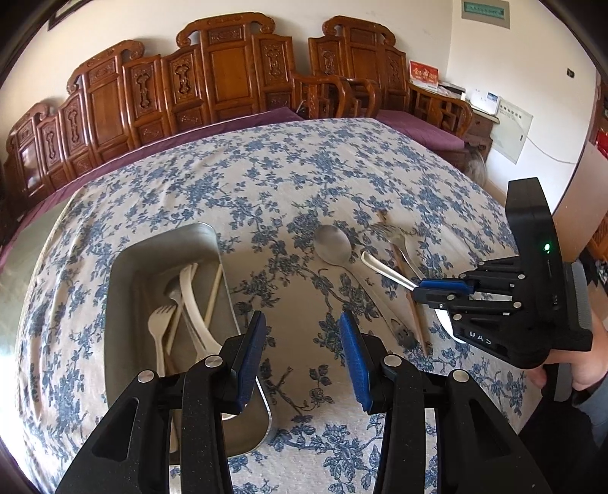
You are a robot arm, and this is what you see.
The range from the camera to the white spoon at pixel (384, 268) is 0.244 m.
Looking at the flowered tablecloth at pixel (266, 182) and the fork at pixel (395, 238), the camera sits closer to the fork.
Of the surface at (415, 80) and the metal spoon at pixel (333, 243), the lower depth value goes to the metal spoon at pixel (333, 243).
